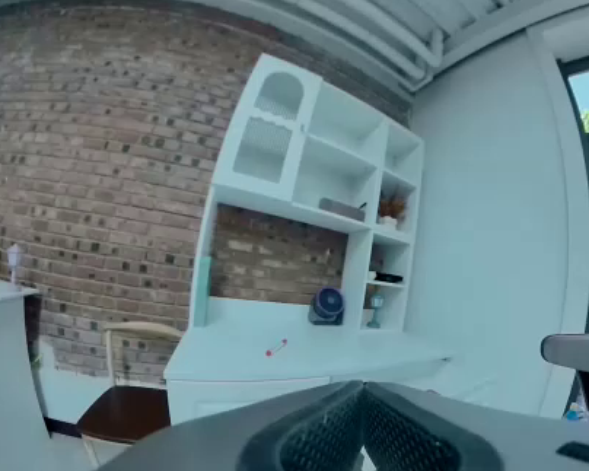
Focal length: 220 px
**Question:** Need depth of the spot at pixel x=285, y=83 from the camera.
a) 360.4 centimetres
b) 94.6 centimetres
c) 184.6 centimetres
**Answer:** b

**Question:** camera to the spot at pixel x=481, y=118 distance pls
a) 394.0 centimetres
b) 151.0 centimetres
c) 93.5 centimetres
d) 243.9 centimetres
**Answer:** c

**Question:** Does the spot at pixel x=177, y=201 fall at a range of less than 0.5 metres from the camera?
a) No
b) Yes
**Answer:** a

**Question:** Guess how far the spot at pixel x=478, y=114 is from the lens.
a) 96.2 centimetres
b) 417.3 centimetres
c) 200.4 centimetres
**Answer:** a

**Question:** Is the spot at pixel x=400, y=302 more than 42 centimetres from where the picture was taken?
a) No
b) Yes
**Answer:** b

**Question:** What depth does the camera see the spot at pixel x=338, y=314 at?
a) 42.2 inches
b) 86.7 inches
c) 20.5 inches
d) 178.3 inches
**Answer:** a

